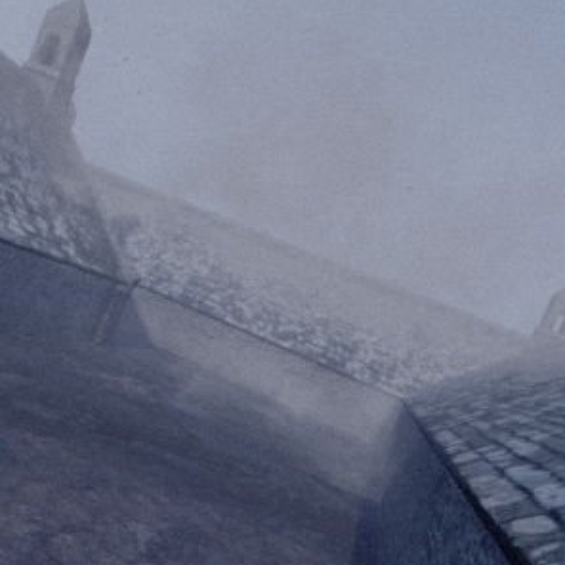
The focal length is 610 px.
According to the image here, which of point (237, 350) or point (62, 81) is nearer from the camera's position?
point (62, 81)

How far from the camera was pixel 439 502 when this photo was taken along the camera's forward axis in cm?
847

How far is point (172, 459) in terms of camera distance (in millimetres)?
13048

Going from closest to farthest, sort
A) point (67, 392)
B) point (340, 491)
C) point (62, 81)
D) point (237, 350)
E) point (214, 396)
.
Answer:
point (67, 392)
point (340, 491)
point (214, 396)
point (62, 81)
point (237, 350)

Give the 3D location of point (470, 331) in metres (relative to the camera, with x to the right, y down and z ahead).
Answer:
(11.07, 3.18, 37.53)

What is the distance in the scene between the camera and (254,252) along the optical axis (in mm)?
39948

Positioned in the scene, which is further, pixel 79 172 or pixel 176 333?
pixel 176 333

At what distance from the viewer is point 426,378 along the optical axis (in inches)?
1318

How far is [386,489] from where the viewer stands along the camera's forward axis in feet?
57.8

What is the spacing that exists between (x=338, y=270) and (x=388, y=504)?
2577cm

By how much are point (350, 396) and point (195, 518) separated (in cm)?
2325

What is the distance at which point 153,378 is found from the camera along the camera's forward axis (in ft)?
74.4

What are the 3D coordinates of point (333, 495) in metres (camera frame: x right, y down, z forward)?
(1.38, 5.92, 16.32)

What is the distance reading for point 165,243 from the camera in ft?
127

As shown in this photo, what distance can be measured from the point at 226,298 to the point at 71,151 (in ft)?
40.8

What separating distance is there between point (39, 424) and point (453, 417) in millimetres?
8902

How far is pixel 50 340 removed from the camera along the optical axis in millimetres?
21275

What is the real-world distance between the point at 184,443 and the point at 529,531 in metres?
11.7

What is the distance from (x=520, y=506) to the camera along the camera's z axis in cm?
488

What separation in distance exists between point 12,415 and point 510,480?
920 centimetres

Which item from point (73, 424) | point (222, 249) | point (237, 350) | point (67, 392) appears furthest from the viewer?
point (222, 249)

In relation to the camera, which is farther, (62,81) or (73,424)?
(62,81)

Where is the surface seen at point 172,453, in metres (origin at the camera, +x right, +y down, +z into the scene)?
(-2.55, 3.98, 13.51)
